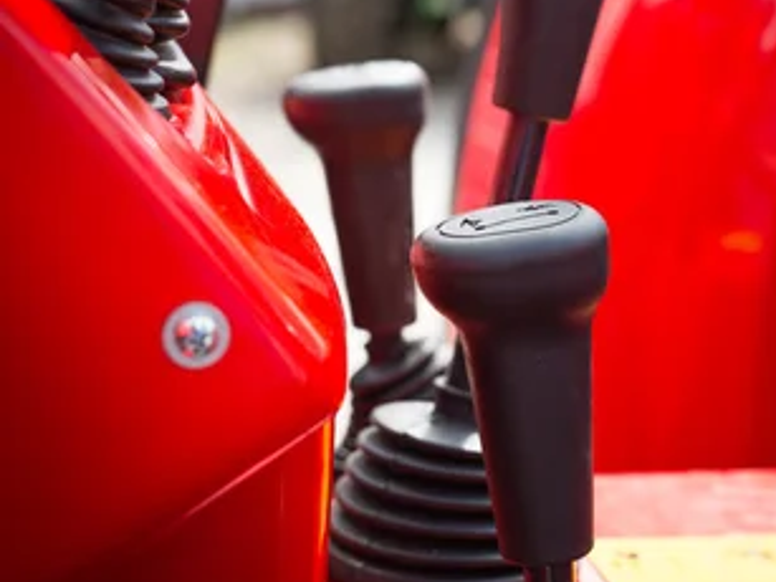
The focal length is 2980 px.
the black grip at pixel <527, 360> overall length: 10.4 cm.
